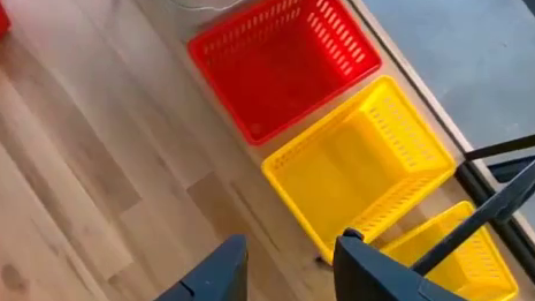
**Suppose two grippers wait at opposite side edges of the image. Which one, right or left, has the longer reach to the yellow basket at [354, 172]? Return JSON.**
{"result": "left"}

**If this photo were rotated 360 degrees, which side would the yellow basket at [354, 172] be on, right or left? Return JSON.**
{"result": "right"}

